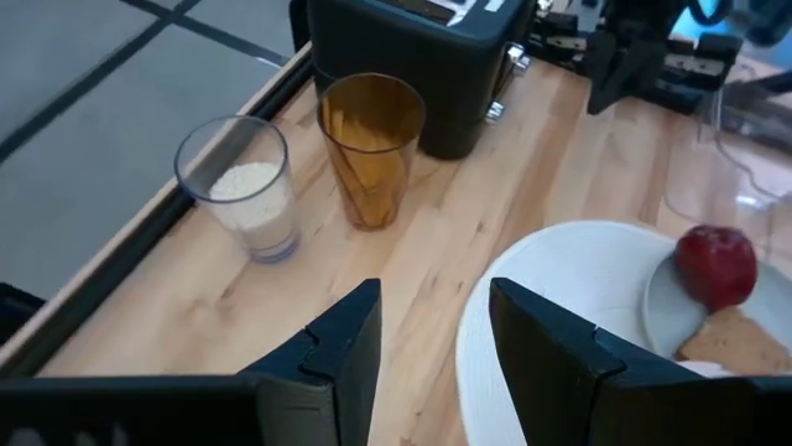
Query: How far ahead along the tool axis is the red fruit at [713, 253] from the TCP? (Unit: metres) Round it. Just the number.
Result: 0.27
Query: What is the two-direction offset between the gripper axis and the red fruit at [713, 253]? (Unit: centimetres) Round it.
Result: right: 30 / down: 10
